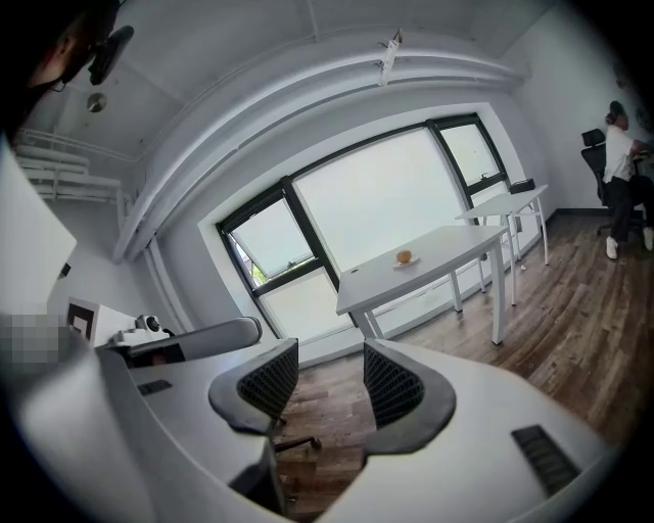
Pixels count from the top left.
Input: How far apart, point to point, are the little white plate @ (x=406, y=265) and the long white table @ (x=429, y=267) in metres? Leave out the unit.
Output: 0.15
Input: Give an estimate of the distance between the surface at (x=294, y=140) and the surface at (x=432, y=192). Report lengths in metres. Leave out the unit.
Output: 1.42
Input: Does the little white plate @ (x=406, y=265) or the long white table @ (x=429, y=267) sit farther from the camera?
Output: little white plate
